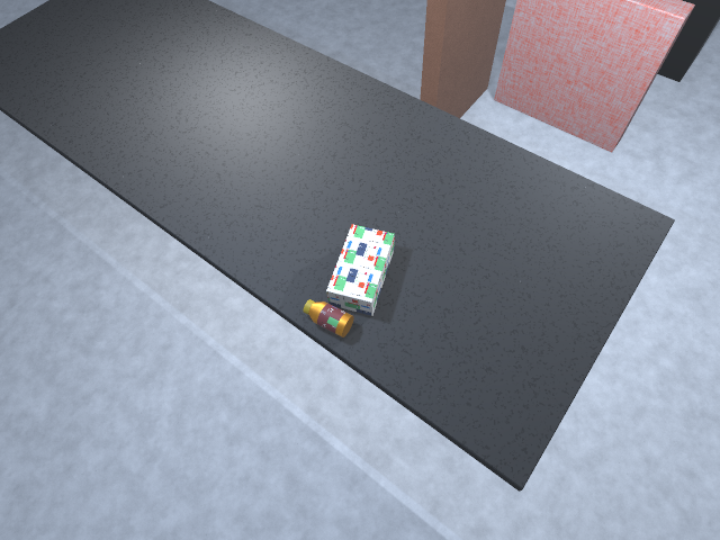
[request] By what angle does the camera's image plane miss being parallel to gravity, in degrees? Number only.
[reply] 60
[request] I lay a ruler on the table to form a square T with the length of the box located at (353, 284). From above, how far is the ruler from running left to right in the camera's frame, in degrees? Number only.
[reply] 22
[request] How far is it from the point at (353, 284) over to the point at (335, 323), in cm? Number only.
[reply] 8.7
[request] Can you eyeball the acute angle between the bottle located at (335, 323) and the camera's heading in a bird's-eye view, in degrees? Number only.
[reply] 56
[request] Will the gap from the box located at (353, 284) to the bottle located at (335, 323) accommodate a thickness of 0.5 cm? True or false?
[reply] true
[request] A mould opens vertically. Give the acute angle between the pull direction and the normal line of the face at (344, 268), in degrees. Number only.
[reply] 0
